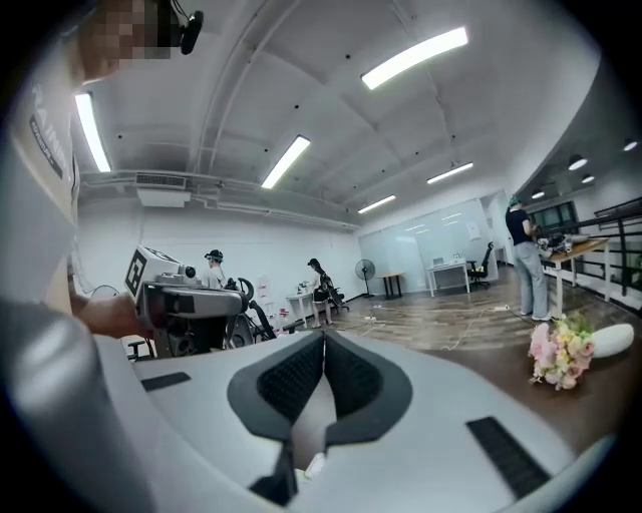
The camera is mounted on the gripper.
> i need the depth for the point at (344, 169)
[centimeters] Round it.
Looks like 365 centimeters.
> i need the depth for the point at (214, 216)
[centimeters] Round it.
Looks like 290 centimeters.
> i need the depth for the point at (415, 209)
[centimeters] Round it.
Looks like 428 centimeters.
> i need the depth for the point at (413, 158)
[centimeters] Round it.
Looks like 324 centimeters.
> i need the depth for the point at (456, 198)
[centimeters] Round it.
Looks like 334 centimeters.
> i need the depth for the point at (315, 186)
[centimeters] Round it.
Looks like 421 centimeters.
